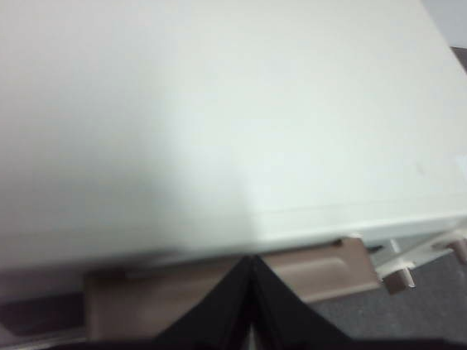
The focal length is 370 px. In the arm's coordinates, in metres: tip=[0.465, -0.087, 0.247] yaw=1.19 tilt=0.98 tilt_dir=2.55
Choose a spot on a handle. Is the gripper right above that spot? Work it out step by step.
Handle: at (189, 290)
Spot straight below the gripper: (229, 294)
Gap right in the picture ≈ -0.016 m
Gap up in the picture ≈ 0.003 m
Picture right, in the arm's axes = (cos(yaw), sin(yaw)) = (cos(1.19), sin(1.19)) = (0.372, 0.928)
Picture up, in the arm's axes = (-sin(yaw), cos(yaw)) = (-0.928, 0.372)
Move = gap right * picture right + gap up * picture up = -0.016 * (0.372, 0.928) + 0.003 * (-0.928, 0.372) = (-0.009, -0.014) m
Goal = tip + move = (0.465, -0.087) + (-0.009, -0.014) = (0.456, -0.101) m
Distance to move = sqrt((-0.009)^2 + (-0.014)^2) = 0.017 m
Lined up (within 0.02 m)? 0.017 < 0.02, so yes
